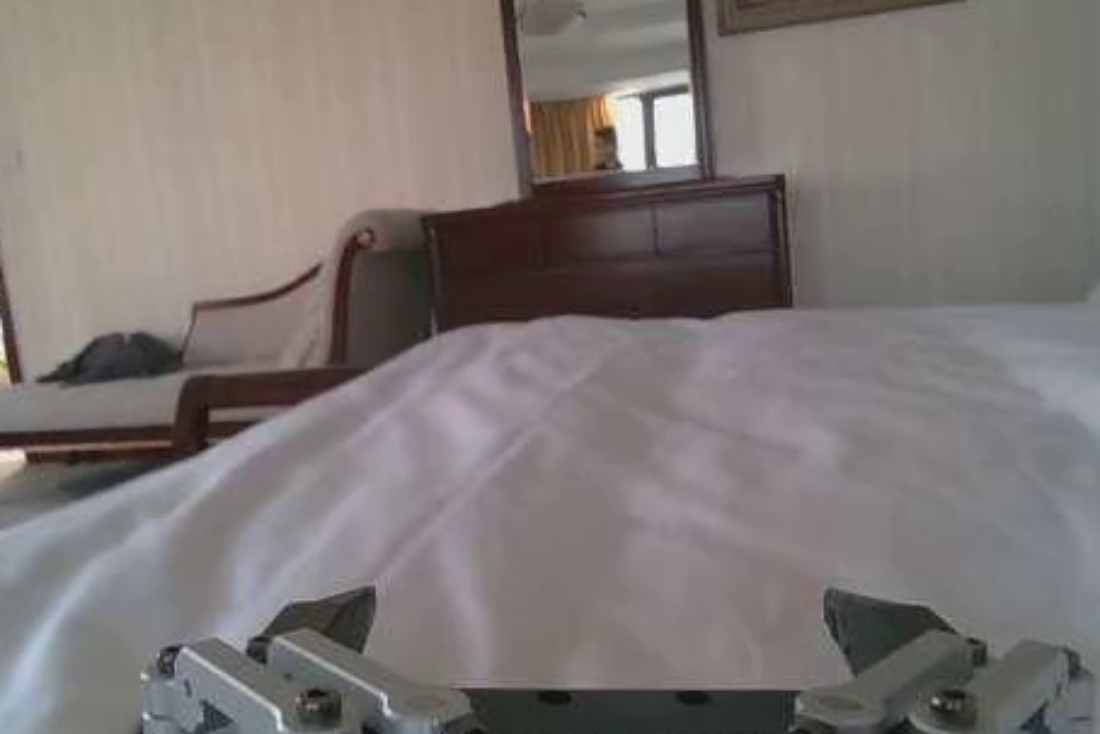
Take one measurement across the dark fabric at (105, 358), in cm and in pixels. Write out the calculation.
Real size ≈ 43.2 cm
Endpoints: (62, 363), (177, 350)
Apparent size = √((177 - 62)² + (363 - 350)²) = 116 px
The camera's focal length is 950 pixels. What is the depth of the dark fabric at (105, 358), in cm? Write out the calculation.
Depth = focal length · real size / apparent size = 950 · 43.2 / 116 = 353.8 cm
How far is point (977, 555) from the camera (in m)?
0.426
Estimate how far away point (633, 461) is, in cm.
62.6
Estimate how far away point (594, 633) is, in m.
0.385
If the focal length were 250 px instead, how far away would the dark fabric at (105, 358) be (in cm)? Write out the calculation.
Depth = focal length · real size / apparent size = 250 · 43.2 / 116 = 93.1 cm
